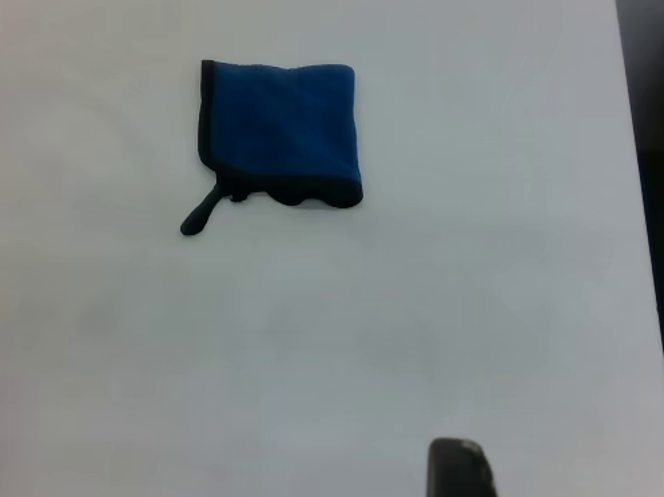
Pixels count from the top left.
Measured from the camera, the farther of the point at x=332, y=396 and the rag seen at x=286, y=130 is the rag seen at x=286, y=130.
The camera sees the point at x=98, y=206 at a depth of 54.8 cm.
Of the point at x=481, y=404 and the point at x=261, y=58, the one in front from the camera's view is the point at x=481, y=404.
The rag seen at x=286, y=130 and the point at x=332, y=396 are 19.4 cm apart.
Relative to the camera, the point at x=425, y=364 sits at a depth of 51.0 cm.
